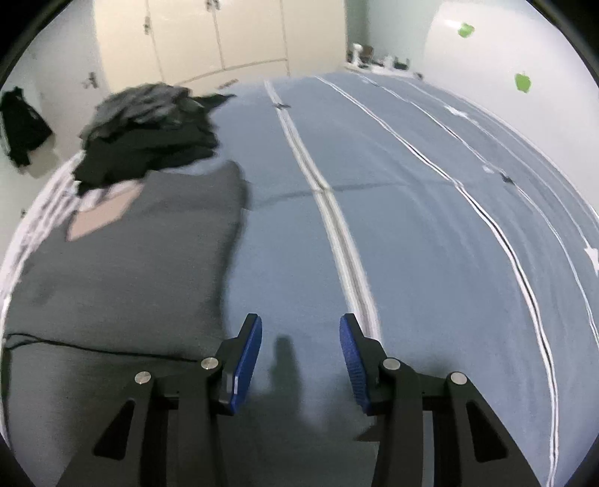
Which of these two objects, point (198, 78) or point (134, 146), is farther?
point (198, 78)

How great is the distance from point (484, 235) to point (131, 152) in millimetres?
504

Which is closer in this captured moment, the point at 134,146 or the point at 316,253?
the point at 316,253

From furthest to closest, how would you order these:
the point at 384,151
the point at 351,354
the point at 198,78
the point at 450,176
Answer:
the point at 198,78, the point at 384,151, the point at 450,176, the point at 351,354

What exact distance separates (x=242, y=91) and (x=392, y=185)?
619mm

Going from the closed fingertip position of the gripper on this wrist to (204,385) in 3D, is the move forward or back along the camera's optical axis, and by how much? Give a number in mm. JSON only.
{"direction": "back", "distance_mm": 65}

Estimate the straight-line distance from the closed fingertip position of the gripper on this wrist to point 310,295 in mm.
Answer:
35

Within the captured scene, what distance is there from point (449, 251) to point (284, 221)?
0.493 feet

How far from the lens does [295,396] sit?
0.401ft

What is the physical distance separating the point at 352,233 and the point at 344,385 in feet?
0.40

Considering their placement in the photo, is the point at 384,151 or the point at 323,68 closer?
the point at 384,151

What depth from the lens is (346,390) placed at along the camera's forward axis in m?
0.12

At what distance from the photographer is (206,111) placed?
0.36 meters

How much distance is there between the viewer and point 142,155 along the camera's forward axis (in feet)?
0.94

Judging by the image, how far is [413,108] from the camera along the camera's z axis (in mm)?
416

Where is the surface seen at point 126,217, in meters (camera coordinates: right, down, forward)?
(-0.226, -0.055, 0.238)

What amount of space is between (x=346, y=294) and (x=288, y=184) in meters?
0.14

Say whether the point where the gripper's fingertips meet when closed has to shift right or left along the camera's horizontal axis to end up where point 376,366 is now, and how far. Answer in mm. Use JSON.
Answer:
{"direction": "right", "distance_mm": 28}

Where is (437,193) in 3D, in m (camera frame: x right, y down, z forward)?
(0.155, -0.073, 0.216)

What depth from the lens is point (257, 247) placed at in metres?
0.19

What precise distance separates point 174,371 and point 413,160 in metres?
0.34

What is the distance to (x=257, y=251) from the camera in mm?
188

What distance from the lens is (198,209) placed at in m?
0.21

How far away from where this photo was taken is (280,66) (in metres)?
1.04

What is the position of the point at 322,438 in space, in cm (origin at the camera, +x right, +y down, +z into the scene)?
(1.4, 10.5, 10.5)

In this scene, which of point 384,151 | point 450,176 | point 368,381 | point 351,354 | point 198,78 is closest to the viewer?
point 368,381

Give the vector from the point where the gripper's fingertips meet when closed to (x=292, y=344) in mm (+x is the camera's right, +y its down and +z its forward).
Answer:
(-5, 18, 13)
